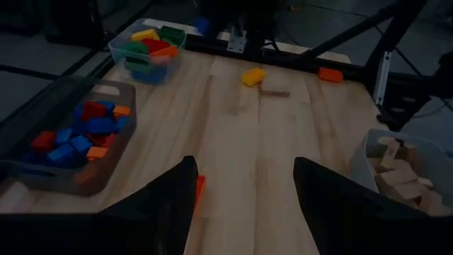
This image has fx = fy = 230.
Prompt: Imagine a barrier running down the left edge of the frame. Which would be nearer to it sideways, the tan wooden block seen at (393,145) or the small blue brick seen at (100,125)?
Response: The small blue brick.

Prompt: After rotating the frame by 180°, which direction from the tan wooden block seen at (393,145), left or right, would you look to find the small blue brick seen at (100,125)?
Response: Right.

